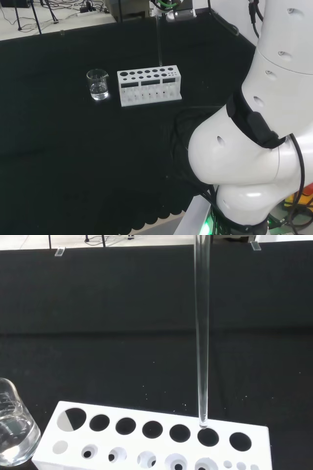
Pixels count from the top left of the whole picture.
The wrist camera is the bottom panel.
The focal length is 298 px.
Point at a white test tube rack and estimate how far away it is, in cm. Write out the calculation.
Position in the image: (147, 436)
Edges: (43, 435), (268, 435)
Apparent span = 268 - 43 = 225 px
Physical span: about 22.9 cm
Depth = focal length * physical span / apparent span = 298 * 22.9 / 225 = 30.3 cm
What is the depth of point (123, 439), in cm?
30.4
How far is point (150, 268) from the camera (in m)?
0.707
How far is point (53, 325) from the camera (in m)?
0.572
